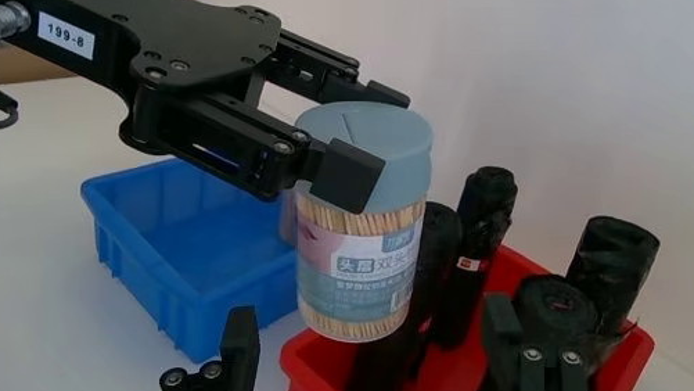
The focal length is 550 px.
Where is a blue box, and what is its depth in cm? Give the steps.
Pixel: (194, 246)
Endpoints: (119, 278), (277, 233)
Size in pixels = √((277 − 119)² + (278 − 233)²) = 164 px
Real size ≈ 15.7 cm
Distance = focal length × real size / size in pixels = 550 × 15.7 / 164 = 52.7 cm
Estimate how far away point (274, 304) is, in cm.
43.1
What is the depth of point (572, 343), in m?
0.266
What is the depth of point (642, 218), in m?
0.494
